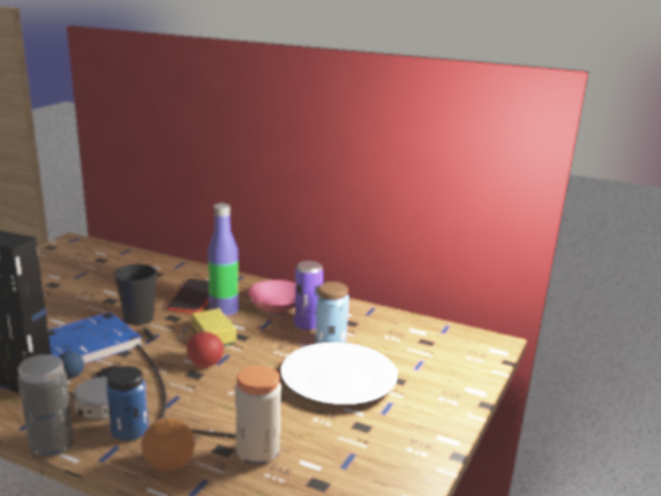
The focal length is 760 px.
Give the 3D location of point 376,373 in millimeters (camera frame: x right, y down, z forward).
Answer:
(83, 228, 1378)

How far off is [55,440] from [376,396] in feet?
1.718

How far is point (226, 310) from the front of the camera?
1580mm

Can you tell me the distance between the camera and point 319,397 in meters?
1.281

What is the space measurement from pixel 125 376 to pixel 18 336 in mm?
224

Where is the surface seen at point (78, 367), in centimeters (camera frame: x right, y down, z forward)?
(-44.5, 21.0, 131.0)

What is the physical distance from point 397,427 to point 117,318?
623mm

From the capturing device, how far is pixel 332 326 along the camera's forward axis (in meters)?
1.440

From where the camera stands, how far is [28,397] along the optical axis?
1076 millimetres

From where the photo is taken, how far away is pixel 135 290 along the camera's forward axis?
1485 millimetres

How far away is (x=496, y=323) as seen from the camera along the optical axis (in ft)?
5.409

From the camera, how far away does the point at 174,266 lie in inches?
71.25

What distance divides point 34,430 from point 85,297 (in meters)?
0.570

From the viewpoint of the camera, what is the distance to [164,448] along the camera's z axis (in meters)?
1.068

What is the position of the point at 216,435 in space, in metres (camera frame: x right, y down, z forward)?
(-0.182, 0.299, 1.190)

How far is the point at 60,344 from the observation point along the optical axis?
140.3cm
